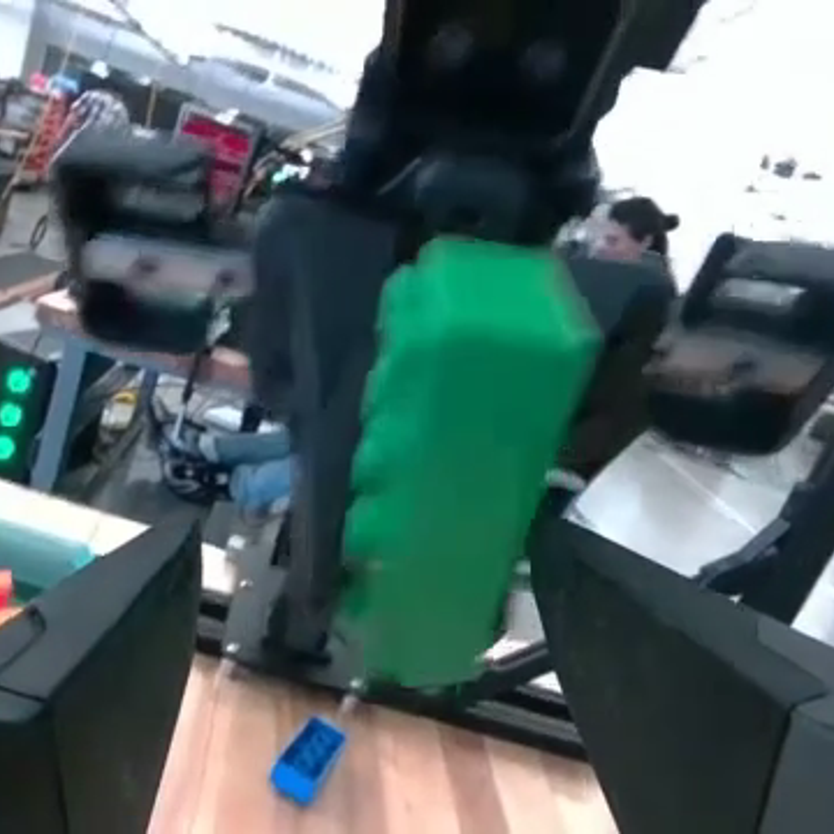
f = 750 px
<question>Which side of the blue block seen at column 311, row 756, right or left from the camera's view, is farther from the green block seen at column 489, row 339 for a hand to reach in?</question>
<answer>Left</answer>
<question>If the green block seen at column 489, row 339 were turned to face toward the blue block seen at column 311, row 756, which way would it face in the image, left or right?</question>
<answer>Left</answer>
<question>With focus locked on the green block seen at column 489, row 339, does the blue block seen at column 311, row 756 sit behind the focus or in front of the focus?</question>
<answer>Behind the focus</answer>
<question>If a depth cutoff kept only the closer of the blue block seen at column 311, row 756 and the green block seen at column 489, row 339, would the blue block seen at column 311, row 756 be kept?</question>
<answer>No</answer>
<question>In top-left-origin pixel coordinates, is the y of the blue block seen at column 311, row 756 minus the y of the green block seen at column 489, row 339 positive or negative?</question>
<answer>Positive</answer>
